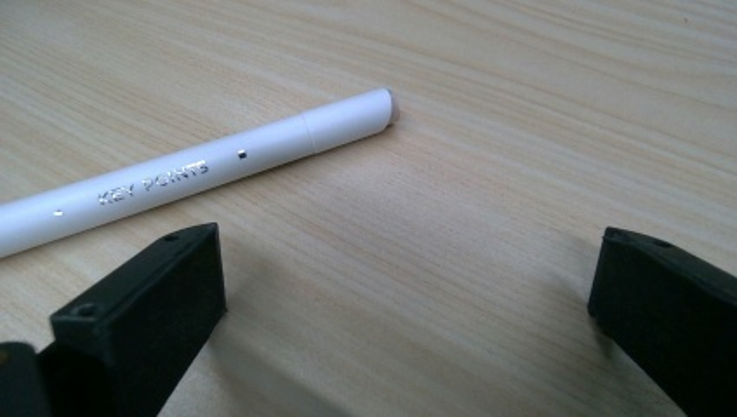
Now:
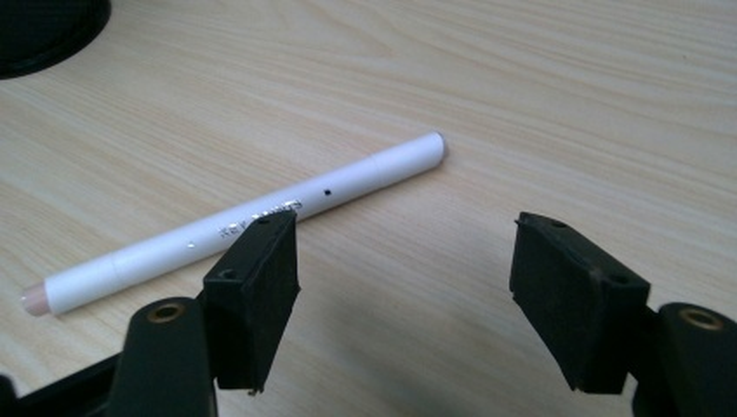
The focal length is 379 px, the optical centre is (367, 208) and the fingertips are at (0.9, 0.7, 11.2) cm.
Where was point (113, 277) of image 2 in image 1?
out of view
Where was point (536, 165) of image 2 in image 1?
[506, 135]
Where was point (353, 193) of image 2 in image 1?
[277, 159]
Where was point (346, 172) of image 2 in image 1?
[268, 132]
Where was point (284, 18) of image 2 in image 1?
out of view
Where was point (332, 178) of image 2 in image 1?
[250, 137]
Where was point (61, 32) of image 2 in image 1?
out of view
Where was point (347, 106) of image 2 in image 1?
[288, 59]
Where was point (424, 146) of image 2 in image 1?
[369, 105]
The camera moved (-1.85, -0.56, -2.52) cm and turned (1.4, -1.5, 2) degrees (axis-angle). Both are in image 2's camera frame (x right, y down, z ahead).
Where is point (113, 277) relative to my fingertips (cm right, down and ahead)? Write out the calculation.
Match in image 1: out of view, so can't triangulate
Estimated depth ≈ 12.0 cm
Right of the camera = (x − centre x) × depth / focal length = (113 − 367) × 12.0 / 379 = -8.0 cm
Down from the camera = (y − centre y) × depth / focal length = (277 − 208) × 12.0 / 379 = 2.2 cm
From the fingertips = (right, down, depth) − fingertips = (-8.0, 2.2, 12.0) − (0.9, 0.7, 11.2) = (-8.9, 1.5, 0.8) cm
Would closing now pinch that exact spot? no
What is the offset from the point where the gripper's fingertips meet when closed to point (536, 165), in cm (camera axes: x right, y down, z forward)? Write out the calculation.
Match in image 1: (506, 135)
Lens distortion: small
Corrected for the turn = (506, 135) rotated by (-1.4, 1.5, -2) degrees = (514, 139)
Shift in y = 139 − 165 = -26 px
Pixels from centre = 139 − 208 = -69 px
Depth = (focal length × move down − pixels from centre × move ahead) / shift = (379 × (-0.56) − (-69) × (-2.52)) / (-26) = (-212.24 − 173.88) / (-26) = -386.12 / (-26) = 14.9 cm
Right of the camera = (x − centre x) × depth / focal length = (536 − 367) × 14.9 / 379 = 6.6 cm
Down from the camera = (y − centre y) × depth / focal length = (165 − 208) × 14.9 / 379 = -1.7 cm
From the fingertips = (right, down, depth) − fingertips = (6.6, -1.7, 14.9) − (0.9, 0.7, 11.2) = (5.7, -2.4, 3.7) cm
Would closing now pinch that exact spot? no
